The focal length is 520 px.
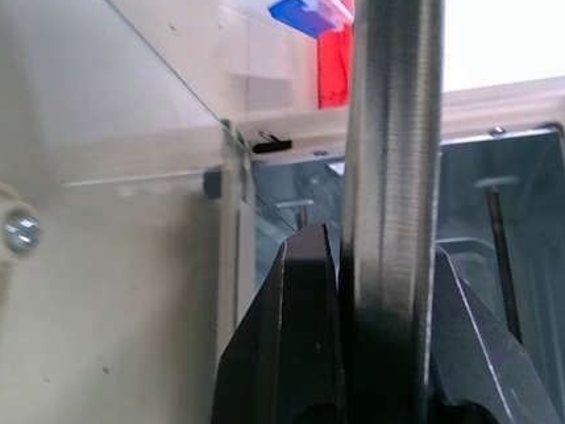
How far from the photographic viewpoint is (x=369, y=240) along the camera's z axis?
6.0cm

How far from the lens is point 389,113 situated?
5.9 cm

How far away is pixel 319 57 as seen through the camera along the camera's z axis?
0.609 metres

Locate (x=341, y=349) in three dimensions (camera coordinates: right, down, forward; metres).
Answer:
(0.007, 0.017, 0.066)

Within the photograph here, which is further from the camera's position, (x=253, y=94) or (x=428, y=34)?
(x=253, y=94)

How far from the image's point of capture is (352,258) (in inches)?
2.46

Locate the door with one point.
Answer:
[63,142]

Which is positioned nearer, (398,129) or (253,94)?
(398,129)

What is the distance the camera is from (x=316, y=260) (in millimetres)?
79

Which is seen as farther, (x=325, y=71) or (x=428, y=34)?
(x=325, y=71)

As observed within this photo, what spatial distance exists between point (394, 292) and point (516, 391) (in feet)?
0.062

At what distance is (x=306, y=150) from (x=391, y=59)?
225 millimetres

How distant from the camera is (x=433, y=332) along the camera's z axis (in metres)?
0.067

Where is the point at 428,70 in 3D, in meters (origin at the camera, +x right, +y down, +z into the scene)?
(0.017, -0.016, 0.058)

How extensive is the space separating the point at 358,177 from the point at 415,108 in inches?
0.41

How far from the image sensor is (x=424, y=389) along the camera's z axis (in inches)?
2.41

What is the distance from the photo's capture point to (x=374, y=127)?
0.060m
